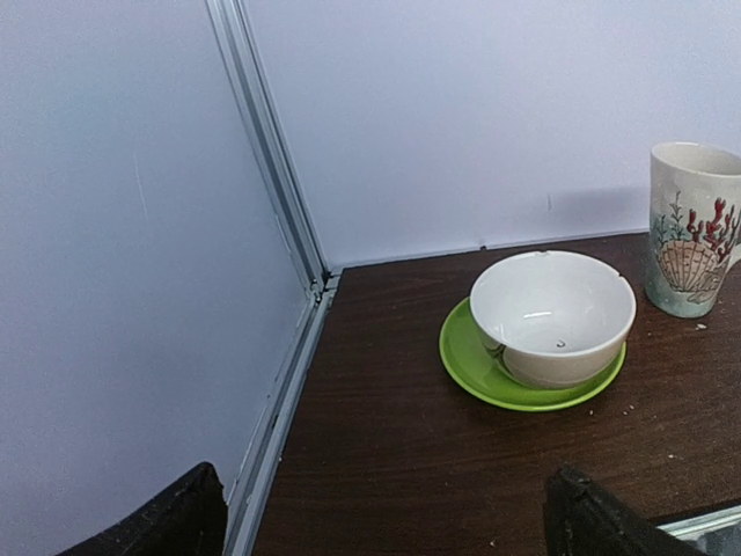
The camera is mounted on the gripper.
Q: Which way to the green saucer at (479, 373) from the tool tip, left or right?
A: That's right.
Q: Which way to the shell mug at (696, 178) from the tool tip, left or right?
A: That's right.
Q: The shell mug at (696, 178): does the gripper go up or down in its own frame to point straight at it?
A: For pointing at the shell mug at (696, 178), the required vertical shift in the gripper's own frame is up.
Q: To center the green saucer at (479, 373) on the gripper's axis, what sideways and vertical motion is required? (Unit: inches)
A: The gripper should go 2.8 in to the right and 3.4 in down.
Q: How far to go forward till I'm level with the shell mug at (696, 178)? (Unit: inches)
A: About 6.4 in along the axis.
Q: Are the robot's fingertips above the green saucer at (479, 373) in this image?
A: No.
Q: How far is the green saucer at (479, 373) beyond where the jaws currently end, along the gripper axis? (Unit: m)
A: 0.167 m in the pointing direction.
